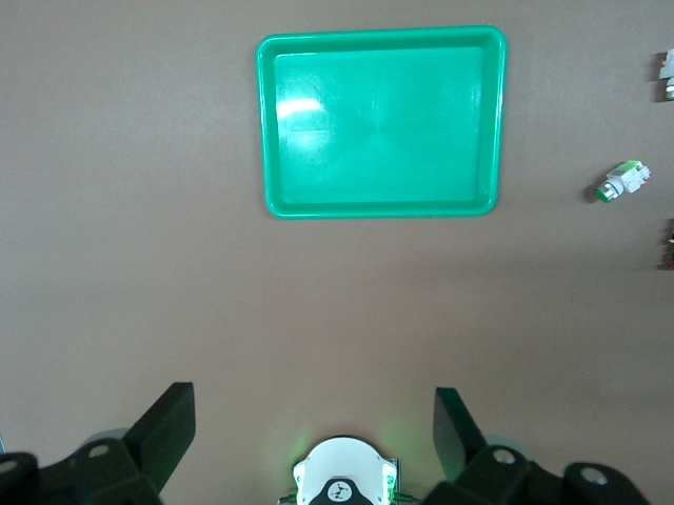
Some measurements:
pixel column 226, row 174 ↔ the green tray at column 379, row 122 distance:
0.241 metres.
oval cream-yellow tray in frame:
No.
